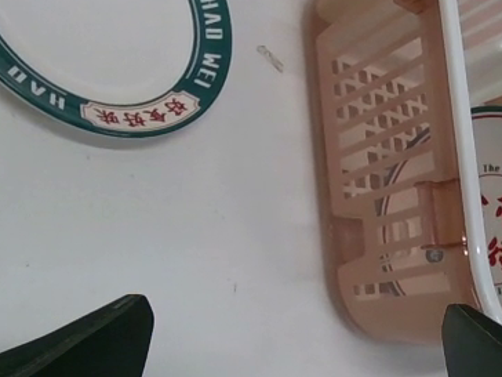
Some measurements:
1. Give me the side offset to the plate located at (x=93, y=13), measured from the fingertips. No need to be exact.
14 centimeters left
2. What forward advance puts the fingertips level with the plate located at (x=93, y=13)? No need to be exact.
26 centimeters
